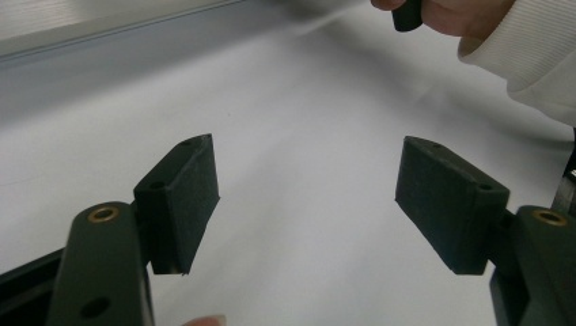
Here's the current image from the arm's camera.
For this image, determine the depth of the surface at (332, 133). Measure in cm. 21.7cm.
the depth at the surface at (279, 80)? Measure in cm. 23.0cm.
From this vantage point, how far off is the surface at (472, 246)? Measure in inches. 3.1in.
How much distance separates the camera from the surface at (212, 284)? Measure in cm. 14.3cm.
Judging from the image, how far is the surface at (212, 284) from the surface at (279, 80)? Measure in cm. 15.4cm.
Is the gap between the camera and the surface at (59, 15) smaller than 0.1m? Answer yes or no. No.
